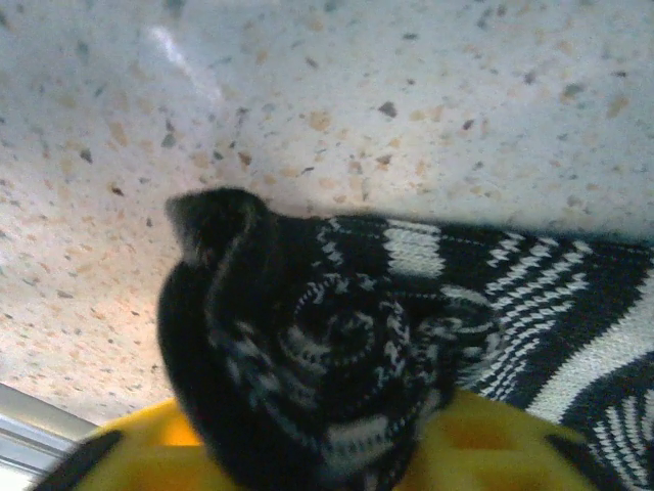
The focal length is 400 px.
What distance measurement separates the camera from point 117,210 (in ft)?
0.268

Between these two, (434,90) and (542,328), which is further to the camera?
(542,328)

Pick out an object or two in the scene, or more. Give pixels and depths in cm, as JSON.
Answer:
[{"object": "black-and-white striped sock", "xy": [337, 348], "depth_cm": 6.8}]

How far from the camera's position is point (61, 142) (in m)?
0.072

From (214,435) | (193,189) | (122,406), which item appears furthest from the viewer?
(122,406)

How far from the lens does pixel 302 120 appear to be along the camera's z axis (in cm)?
6.7

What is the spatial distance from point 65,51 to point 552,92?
77 millimetres

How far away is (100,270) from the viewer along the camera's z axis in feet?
0.307

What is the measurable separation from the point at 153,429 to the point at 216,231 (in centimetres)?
3.4

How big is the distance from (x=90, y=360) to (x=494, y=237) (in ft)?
0.389

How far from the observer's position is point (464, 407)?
0.234 ft

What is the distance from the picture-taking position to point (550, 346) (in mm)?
94

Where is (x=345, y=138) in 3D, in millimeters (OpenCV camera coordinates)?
(3, -18, 69)

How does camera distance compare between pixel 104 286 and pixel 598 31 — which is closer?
pixel 598 31

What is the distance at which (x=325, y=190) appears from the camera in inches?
3.01

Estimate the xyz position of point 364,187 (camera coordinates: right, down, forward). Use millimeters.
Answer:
(7, -11, 76)

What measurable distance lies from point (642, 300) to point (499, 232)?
35 mm

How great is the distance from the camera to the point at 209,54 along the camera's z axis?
0.200ft
